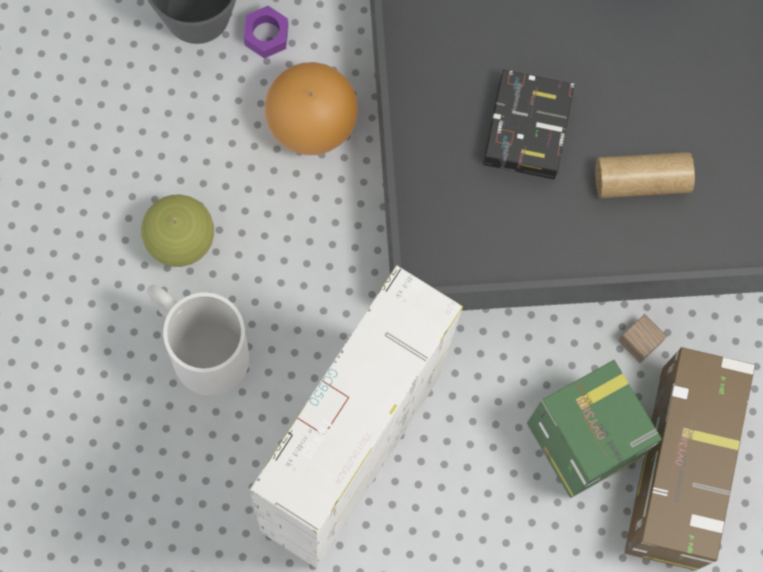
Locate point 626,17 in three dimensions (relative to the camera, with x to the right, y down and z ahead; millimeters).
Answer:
(226, -248, 1845)

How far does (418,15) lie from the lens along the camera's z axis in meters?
1.839

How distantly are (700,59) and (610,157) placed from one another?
0.457 feet

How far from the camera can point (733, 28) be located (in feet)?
6.056

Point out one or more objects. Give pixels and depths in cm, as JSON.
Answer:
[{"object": "box", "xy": [355, 417], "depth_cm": 145.7}]

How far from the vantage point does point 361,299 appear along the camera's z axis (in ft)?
5.841

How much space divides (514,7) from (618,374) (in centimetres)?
39.1

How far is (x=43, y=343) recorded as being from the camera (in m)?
1.763

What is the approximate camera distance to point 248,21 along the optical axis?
181.4 cm

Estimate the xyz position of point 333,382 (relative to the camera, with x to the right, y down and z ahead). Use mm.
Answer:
(-35, 71, 1463)

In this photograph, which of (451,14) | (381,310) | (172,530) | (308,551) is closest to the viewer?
(381,310)

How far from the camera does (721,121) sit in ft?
5.989

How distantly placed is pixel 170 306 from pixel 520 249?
32.7 cm

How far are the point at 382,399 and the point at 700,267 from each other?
44.9 cm

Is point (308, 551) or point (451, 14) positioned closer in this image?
point (308, 551)

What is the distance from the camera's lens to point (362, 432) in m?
1.455

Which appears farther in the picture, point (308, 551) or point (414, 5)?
point (414, 5)

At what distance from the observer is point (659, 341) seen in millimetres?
1752
